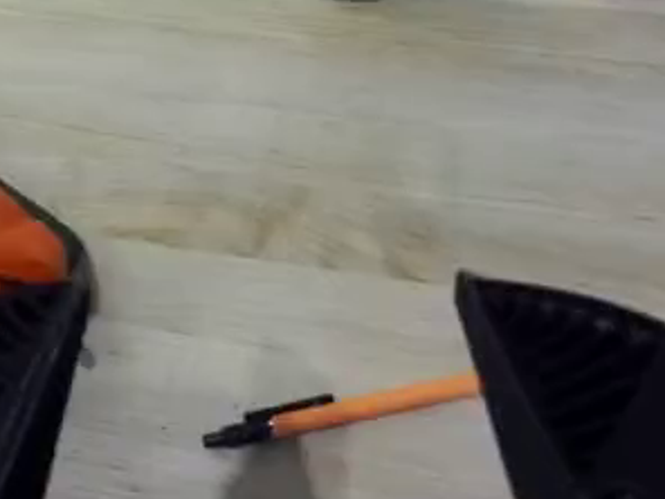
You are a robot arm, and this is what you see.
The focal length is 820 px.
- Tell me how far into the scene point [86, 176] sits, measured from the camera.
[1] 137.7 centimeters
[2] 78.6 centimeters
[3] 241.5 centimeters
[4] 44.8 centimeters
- 4
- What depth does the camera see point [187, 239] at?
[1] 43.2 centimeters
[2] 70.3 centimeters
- 1
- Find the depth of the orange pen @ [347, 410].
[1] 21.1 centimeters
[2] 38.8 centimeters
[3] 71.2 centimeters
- 2
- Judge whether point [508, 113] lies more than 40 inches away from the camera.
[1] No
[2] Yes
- 1
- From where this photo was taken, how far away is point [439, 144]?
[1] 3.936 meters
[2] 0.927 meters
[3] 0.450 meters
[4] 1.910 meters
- 3
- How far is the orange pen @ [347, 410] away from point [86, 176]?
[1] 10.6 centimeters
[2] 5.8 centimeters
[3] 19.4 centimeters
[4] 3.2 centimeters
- 3
